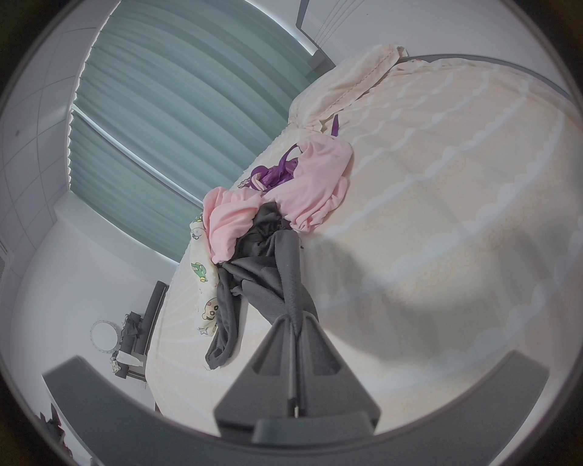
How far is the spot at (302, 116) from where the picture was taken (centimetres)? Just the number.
42.9

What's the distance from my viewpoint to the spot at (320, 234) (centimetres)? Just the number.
19.7

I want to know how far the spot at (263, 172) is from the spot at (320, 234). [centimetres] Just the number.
24.0

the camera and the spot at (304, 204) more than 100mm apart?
yes

